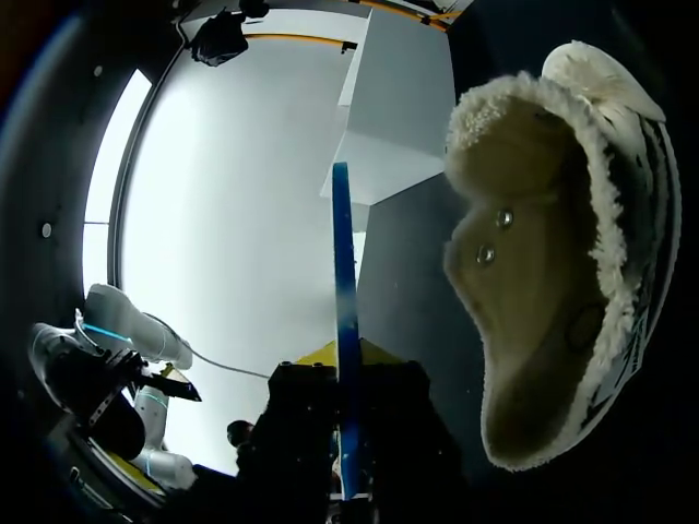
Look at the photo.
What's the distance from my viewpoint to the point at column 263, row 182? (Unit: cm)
Roughly 132.7 cm.
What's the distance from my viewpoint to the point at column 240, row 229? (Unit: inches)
Its depth is about 52.7 in.
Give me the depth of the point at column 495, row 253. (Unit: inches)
It's 3.3 in away.
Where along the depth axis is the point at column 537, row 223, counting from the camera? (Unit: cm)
Looks like 7.5 cm.
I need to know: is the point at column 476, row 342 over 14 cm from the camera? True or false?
True.
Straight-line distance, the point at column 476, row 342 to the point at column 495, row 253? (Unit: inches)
That's roughly 5.4 in.
